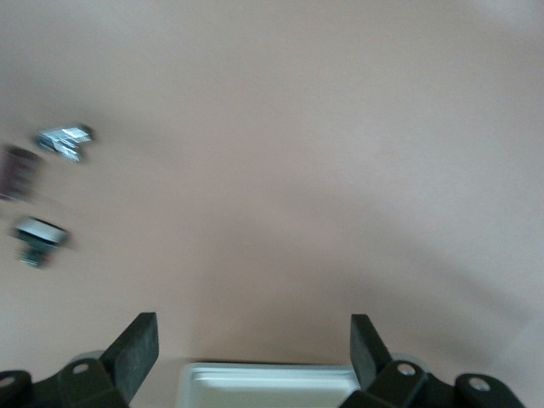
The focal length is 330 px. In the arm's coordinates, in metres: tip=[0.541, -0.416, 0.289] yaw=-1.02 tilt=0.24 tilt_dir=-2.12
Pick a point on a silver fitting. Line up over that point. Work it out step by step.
Silver fitting: pixel (63, 141)
Where the gripper would land: (242, 190)
Gap right in the image ≈ -0.207 m
Gap up in the image ≈ 0.074 m
Image right, in the arm's axes = (cos(yaw), sin(yaw)) = (cos(-1.02), sin(-1.02)) = (0.523, -0.852)
Image up, in the arm's axes = (-sin(yaw), cos(yaw)) = (0.852, 0.523)
Move = gap right · image right + gap up · image up = -0.207 · (0.523, -0.852) + 0.074 · (0.852, 0.523) = (-0.045, 0.215) m
New position = tip + move = (0.541, -0.416) + (-0.045, 0.215) = (0.496, -0.201) m
Distance to move = √((-0.045)² + 0.215²) = 0.220 m
Lined up before the move (within 0.02 m)? 0.220 ≥ 0.02, so no
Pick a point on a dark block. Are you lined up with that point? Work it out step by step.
Dark block: pixel (19, 172)
Where the gripper would land: (242, 190)
Gap right in the image ≈ -0.261 m
Gap up in the image ≈ 0.039 m
Image right, in the arm's axes = (cos(yaw), sin(yaw)) = (cos(-1.02), sin(-1.02)) = (0.523, -0.852)
Image up, in the arm's axes = (-sin(yaw), cos(yaw)) = (0.852, 0.523)
Move = gap right · image right + gap up · image up = -0.261 · (0.523, -0.852) + 0.039 · (0.852, 0.523) = (-0.103, 0.243) m
New position = tip + move = (0.541, -0.416) + (-0.103, 0.243) = (0.438, -0.173) m
Distance to move = √((-0.103)² + 0.243²) = 0.264 m
Lined up (within 0.02 m)? 0.264 ≥ 0.02, so no
